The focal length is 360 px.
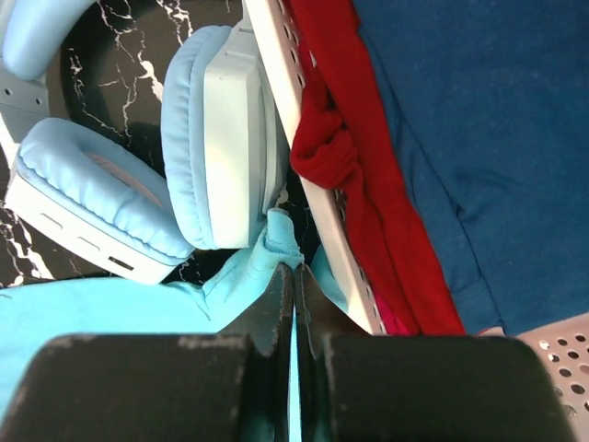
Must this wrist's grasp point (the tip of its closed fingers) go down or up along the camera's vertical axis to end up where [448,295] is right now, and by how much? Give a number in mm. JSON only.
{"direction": "down", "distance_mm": 20}

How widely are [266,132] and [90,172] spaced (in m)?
0.09

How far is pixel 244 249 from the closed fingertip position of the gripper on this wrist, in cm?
6.0

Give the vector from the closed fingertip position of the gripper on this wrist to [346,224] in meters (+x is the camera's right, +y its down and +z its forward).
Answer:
(0.025, -0.020, 0.026)

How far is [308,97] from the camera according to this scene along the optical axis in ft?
0.53

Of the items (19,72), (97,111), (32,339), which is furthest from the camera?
(32,339)

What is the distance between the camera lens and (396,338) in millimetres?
34

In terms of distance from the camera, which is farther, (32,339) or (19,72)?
(32,339)

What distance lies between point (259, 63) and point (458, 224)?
4.96 inches

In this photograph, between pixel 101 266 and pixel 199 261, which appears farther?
pixel 199 261

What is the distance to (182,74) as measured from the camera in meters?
0.16

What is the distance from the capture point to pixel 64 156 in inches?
7.16

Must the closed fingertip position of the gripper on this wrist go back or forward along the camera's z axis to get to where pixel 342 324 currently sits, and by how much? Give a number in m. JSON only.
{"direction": "back", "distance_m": 0.065}

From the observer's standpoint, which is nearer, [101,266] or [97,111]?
[101,266]

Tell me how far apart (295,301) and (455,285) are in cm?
12.6

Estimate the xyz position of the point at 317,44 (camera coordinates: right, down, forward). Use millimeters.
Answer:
(8, -80, 160)

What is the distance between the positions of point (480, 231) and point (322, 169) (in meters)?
0.10

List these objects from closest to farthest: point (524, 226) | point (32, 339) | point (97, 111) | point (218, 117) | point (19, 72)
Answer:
point (218, 117)
point (524, 226)
point (19, 72)
point (97, 111)
point (32, 339)

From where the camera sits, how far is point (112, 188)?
18.8 centimetres

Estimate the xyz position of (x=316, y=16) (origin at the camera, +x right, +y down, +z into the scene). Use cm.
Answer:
(0.8, -9.2, 15.8)

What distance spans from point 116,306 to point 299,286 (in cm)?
24.1

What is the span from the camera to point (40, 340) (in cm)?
31.8

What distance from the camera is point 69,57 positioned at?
0.26 meters

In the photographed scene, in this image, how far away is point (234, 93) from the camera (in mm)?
157

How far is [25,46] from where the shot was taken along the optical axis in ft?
0.72

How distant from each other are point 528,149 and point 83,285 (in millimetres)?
325

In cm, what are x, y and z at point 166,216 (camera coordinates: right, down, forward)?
(-7.5, -0.5, 20.3)
